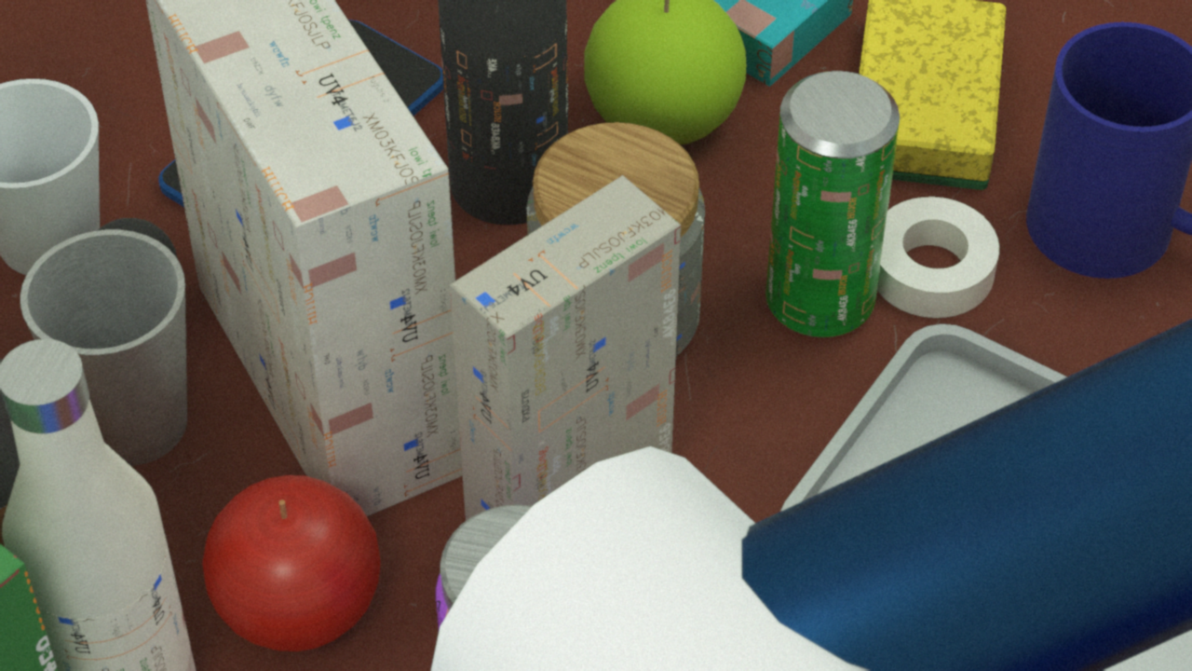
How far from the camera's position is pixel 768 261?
1.208 meters

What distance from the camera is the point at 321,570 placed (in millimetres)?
1061

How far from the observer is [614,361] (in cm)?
106.2

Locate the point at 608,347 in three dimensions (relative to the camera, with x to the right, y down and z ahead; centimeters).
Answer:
(0.5, 0.5, 105.2)

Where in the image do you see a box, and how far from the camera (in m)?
[567, 349], 1.030 m

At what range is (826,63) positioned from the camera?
133.5 centimetres

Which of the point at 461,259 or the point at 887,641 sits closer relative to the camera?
the point at 887,641

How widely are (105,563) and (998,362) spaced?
448mm

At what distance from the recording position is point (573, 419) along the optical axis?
106.9 centimetres

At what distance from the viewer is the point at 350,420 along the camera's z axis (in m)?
1.094

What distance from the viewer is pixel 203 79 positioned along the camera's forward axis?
1.042m

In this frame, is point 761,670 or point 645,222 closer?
point 761,670

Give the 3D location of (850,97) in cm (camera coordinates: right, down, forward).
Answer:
(11.3, -10.6, 113.3)

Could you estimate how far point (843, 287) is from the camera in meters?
1.185

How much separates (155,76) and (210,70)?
0.977 feet

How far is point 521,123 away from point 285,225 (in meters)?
0.230

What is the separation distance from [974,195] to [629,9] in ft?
0.645

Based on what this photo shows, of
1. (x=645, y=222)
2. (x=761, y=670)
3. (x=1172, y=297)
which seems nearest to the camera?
(x=761, y=670)
